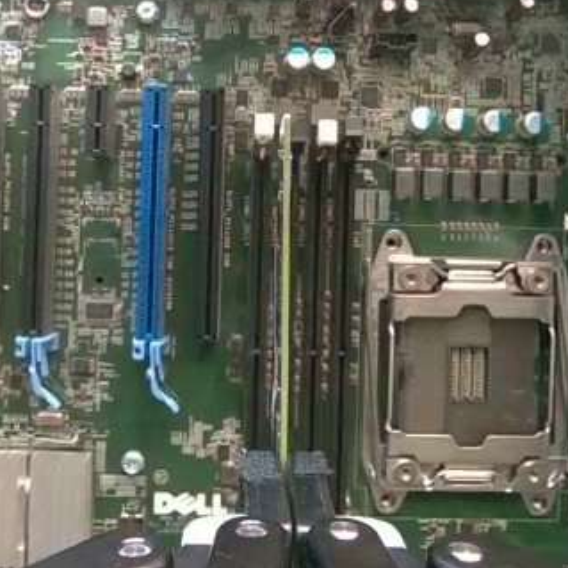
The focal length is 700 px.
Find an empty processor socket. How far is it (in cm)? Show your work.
Position in the image: (467, 374)
Endpoints: (467, 491), (469, 258)
Apparent size = sqrt((469 - 467)^2 + (491 - 258)^2) = 233 px
True size ≈ 8.5 cm
Depth = focal length * true size / apparent size = 700 * 8.5 / 233 = 25.5 cm
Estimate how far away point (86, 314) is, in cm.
25.7
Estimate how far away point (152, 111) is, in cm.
25.2
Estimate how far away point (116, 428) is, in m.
0.256
